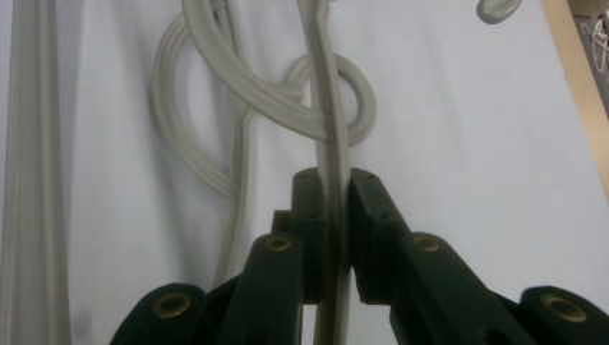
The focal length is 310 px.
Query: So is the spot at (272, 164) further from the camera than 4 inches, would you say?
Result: yes
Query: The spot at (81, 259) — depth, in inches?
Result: approximately 5.5 inches
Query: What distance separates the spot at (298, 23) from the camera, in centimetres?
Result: approximately 20.8 centimetres
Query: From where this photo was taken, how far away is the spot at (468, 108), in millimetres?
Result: approximately 251 millimetres
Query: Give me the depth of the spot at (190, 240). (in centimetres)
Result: approximately 15.8 centimetres
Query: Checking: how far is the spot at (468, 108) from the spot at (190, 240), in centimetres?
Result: approximately 22.9 centimetres
